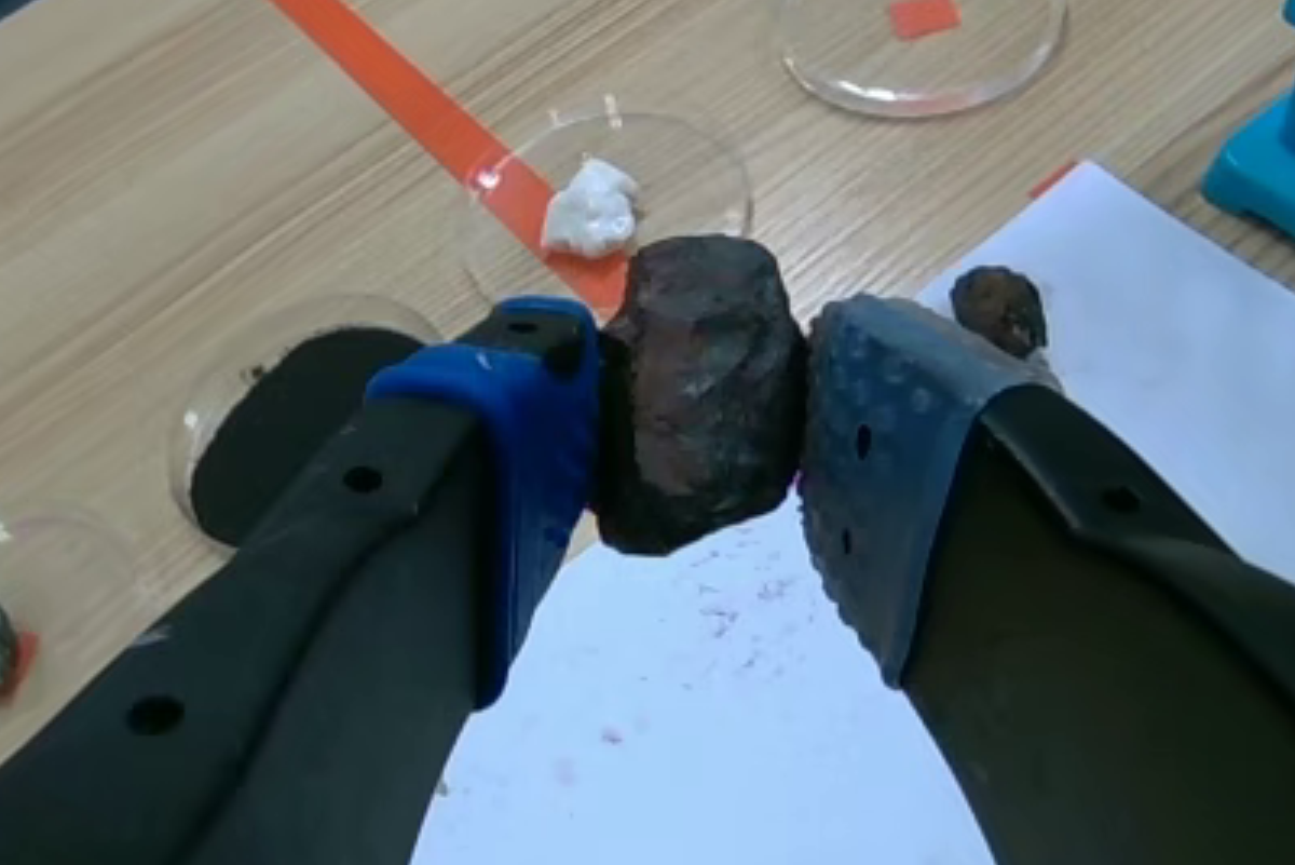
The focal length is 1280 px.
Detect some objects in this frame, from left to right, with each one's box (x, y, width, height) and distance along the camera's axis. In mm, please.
1. black powder: [188, 327, 233, 221]; 377 mm
2. clear glass dish: [460, 97, 294, 208]; 400 mm
3. white chunk: [541, 159, 97, 100]; 382 mm

